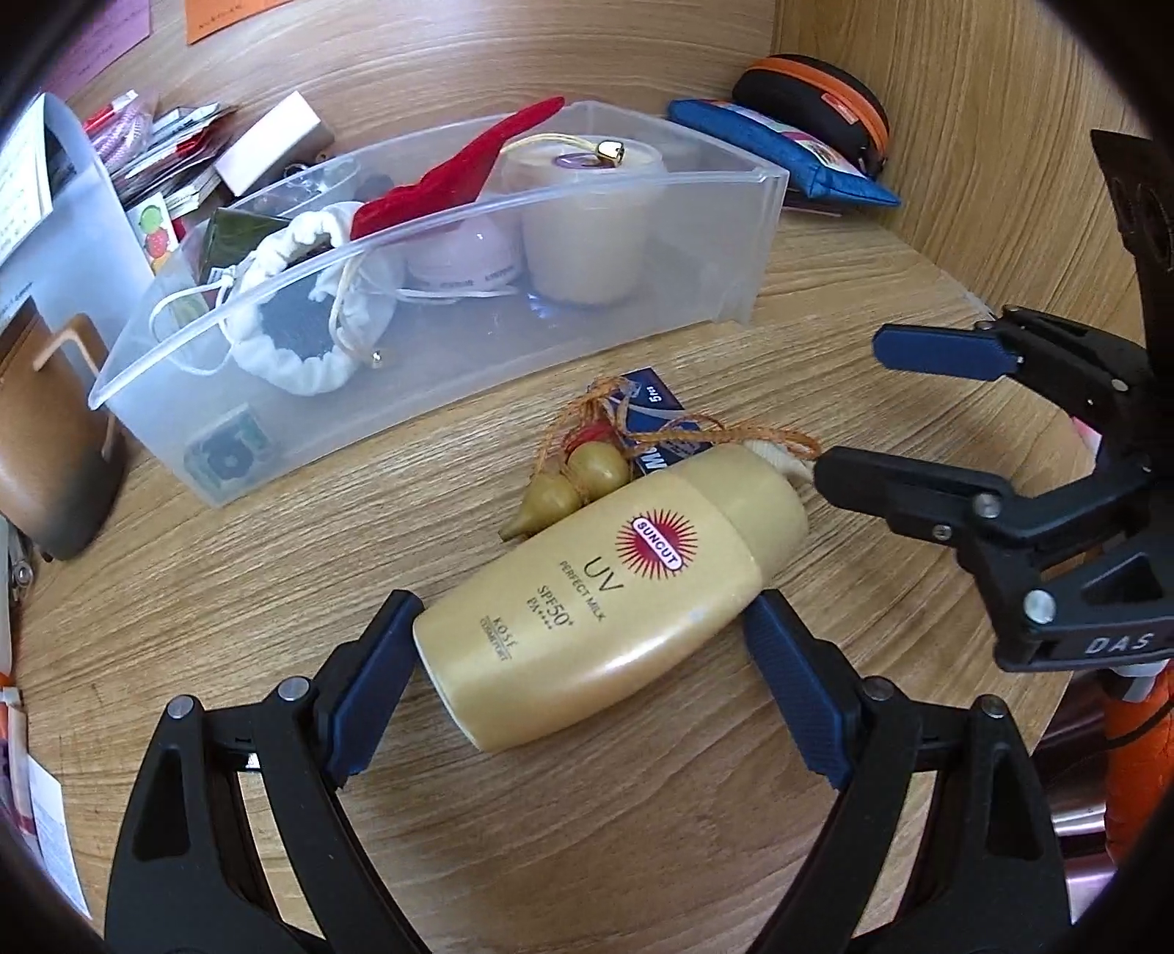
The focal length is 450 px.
From where the picture was taken, the desk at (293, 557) is about 0.126 m away.
The width of the sunscreen bottle is 0.045 m.
